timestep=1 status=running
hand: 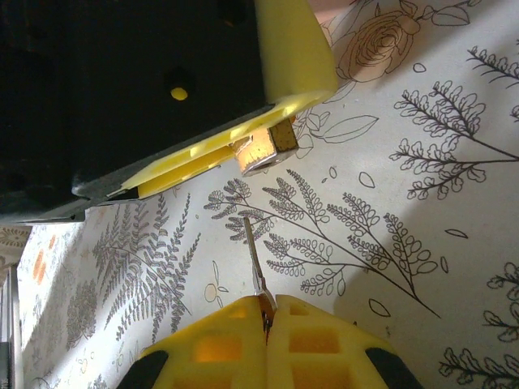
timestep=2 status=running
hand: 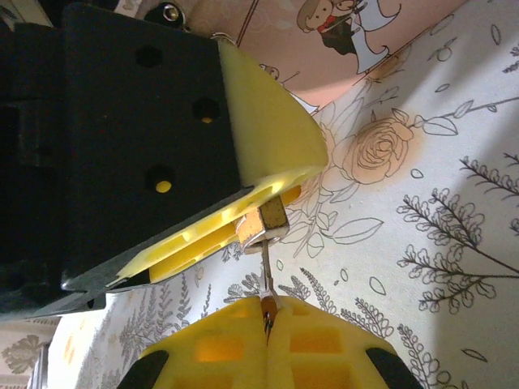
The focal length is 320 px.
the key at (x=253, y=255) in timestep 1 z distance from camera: 12.0 centimeters.
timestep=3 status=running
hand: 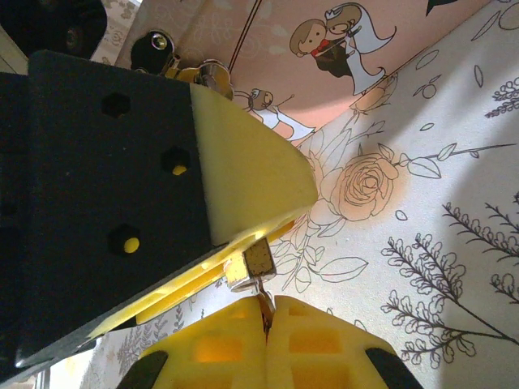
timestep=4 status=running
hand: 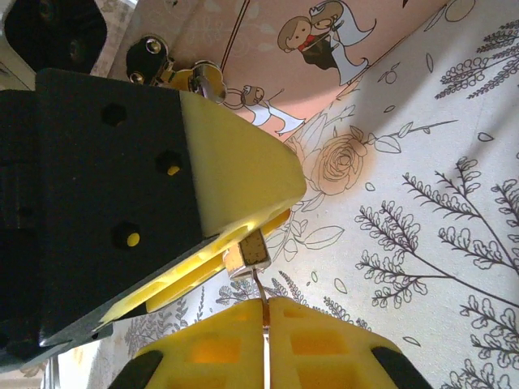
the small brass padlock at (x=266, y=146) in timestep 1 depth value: 8.3 centimeters.
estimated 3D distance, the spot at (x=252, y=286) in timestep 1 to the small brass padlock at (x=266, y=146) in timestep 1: 6.0 centimeters.
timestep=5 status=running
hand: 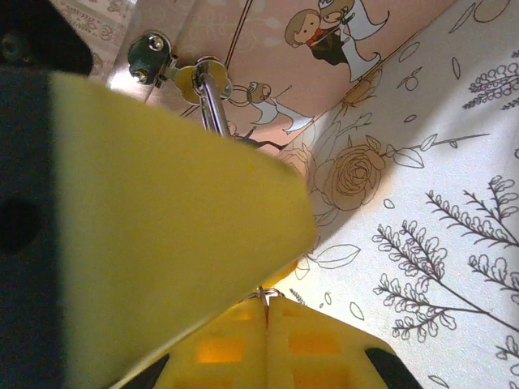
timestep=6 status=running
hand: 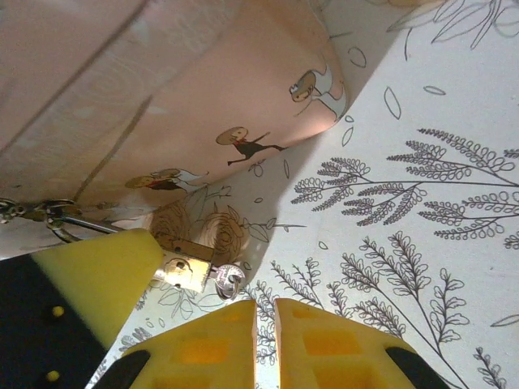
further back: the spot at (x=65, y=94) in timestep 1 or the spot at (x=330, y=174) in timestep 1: The spot at (x=330, y=174) in timestep 1.
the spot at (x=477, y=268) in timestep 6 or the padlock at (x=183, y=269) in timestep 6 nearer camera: The spot at (x=477, y=268) in timestep 6.
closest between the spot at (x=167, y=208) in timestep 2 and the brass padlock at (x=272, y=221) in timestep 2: The spot at (x=167, y=208) in timestep 2.
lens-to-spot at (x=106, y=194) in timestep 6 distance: 13.6 centimeters.
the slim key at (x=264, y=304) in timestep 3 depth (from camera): 8.4 centimeters.
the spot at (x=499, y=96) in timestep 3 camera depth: 8.6 centimeters.
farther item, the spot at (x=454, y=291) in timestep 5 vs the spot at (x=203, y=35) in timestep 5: The spot at (x=203, y=35) in timestep 5.
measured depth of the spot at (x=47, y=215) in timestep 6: 13.0 centimeters.
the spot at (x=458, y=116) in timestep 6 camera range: 10.3 centimeters.
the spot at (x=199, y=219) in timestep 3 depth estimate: 5.8 centimeters.
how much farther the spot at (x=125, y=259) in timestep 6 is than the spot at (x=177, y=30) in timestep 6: 4.8 centimeters.
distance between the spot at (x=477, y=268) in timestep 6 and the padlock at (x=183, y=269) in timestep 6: 10.5 centimeters.
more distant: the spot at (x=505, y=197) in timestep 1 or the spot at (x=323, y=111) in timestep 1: The spot at (x=323, y=111) in timestep 1.
